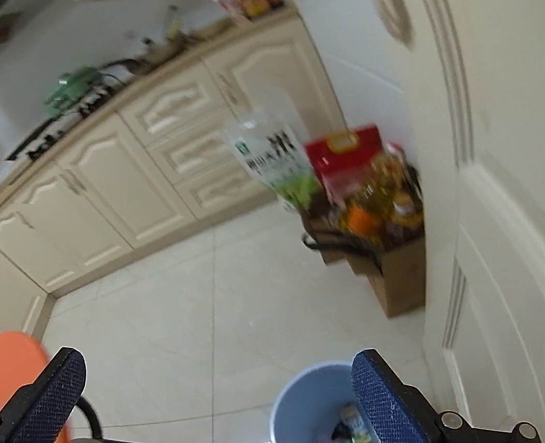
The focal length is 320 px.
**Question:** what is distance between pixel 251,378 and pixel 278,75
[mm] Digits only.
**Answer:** 1098

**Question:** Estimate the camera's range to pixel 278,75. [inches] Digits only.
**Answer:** 46.0

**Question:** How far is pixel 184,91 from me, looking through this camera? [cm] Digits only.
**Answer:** 115.4

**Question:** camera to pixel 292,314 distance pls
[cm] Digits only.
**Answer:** 105.8

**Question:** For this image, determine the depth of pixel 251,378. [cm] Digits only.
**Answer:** 91.9

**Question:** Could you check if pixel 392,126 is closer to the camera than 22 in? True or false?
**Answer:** false

